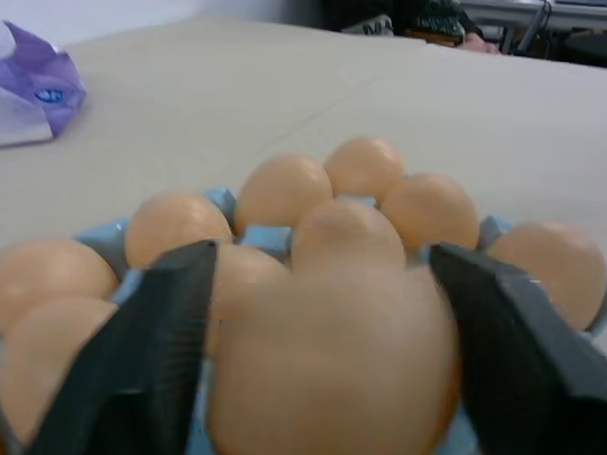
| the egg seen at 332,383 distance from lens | 0.072 m |
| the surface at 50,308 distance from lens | 0.121 m |
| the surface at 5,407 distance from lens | 0.108 m |
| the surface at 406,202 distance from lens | 0.187 m |
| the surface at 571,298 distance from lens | 0.153 m |
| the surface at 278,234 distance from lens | 0.188 m |
